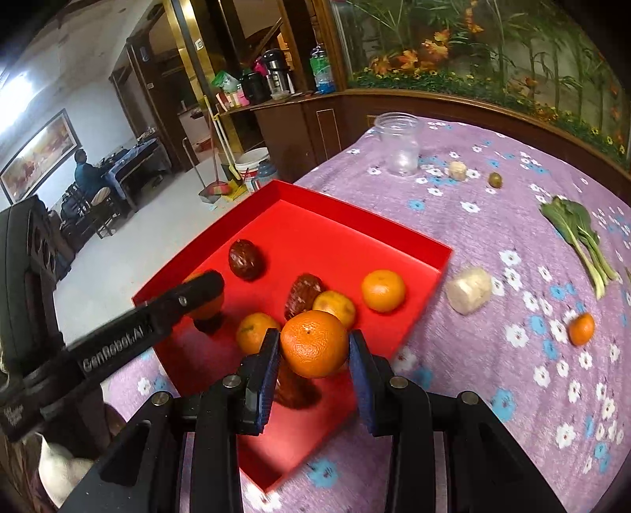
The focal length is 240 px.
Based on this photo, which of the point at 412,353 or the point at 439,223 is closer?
the point at 412,353

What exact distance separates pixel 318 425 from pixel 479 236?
253 millimetres

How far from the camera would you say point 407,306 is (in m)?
0.19

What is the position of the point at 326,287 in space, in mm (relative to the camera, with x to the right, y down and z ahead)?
(14, 13, 222)

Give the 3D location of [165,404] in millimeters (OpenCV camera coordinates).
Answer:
(-48, 44, 60)

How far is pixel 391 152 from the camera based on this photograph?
0.32m

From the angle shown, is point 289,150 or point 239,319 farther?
point 289,150

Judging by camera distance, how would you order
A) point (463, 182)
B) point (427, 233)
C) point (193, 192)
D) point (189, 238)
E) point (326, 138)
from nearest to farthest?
point (427, 233) → point (463, 182) → point (326, 138) → point (189, 238) → point (193, 192)

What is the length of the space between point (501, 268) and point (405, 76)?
4.059 ft

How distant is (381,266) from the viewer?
0.23 meters

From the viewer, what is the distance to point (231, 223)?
281 millimetres

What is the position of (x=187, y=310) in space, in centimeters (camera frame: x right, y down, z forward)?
(-7.5, 2.3, 13.2)

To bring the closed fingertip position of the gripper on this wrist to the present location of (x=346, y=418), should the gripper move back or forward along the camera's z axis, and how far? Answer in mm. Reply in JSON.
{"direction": "forward", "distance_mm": 20}

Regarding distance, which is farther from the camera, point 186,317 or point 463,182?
point 463,182

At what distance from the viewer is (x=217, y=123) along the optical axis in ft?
5.26

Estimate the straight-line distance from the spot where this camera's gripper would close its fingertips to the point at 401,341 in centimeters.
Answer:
6.3

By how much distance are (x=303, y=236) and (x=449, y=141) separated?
39.3 cm

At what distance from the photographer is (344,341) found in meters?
0.11

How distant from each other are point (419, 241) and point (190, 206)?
2.41m

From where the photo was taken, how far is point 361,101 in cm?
107.8

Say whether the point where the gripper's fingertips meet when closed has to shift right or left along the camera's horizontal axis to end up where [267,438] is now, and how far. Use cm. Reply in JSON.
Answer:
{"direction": "left", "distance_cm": 3.4}

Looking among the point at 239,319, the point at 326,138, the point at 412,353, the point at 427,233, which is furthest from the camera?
the point at 326,138

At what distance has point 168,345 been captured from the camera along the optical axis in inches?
7.99

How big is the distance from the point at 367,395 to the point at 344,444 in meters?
0.10

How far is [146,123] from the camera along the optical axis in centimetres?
296.8

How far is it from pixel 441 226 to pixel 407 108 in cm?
112.5

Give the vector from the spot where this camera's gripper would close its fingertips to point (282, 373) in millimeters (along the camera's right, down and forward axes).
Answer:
(-21, 32, 24)
